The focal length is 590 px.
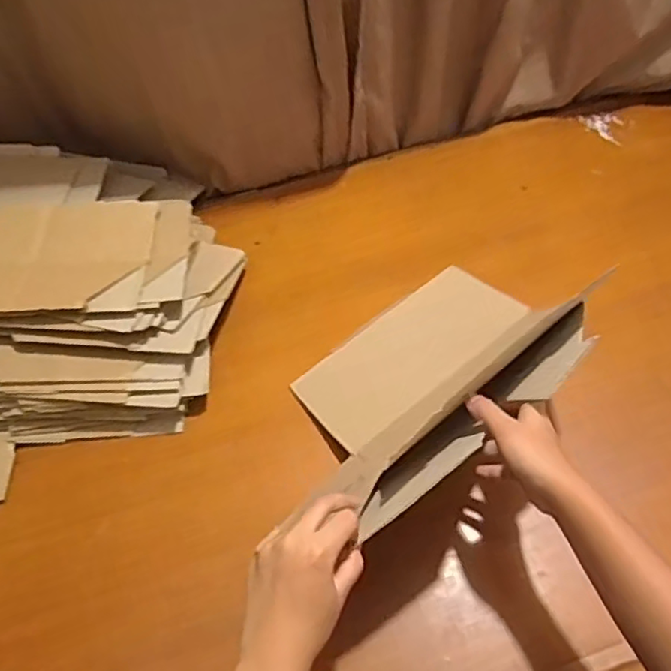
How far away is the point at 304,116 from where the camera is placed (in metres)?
0.848

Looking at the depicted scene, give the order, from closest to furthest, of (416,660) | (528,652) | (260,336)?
(416,660)
(528,652)
(260,336)

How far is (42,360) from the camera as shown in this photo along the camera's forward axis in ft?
2.197

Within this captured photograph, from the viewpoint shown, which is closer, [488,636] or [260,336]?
[488,636]

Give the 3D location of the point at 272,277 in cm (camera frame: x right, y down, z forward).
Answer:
(-8.9, -8.2, 83.2)

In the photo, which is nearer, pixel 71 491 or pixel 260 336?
pixel 71 491

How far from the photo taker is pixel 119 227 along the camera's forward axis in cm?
74.9

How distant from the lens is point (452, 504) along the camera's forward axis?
2.030ft

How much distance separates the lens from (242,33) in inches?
27.51

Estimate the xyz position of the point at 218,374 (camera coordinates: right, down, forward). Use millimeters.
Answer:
(-147, 48, 743)

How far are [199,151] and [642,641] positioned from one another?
29.48 inches

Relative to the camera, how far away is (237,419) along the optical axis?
70.8 centimetres

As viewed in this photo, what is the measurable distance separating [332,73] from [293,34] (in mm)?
79

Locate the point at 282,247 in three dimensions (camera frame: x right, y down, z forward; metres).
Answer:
(-0.077, -0.129, 0.866)

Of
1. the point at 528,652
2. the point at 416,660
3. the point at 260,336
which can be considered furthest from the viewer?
the point at 260,336

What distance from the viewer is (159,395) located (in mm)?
675

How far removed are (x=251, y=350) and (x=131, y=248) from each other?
19.4cm

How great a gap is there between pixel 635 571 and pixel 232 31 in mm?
673

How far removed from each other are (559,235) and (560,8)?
12.56 inches

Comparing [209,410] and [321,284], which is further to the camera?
[321,284]

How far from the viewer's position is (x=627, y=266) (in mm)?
782

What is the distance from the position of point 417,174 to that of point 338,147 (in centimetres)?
13.0

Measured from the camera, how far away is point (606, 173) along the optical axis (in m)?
0.877
